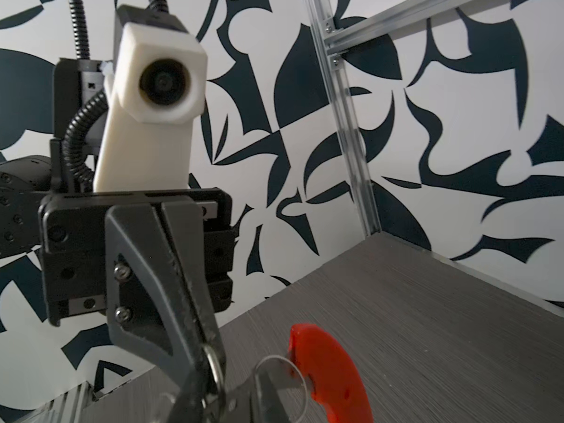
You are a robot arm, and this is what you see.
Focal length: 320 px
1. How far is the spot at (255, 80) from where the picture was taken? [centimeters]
63.5 centimeters
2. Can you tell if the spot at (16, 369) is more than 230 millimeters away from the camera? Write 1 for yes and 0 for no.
1
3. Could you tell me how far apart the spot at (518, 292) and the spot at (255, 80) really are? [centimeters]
56.3 centimeters
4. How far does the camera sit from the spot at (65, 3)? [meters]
0.459 meters
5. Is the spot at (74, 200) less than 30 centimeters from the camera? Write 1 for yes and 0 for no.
1
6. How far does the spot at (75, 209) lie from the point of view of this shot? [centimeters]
12.4 centimeters
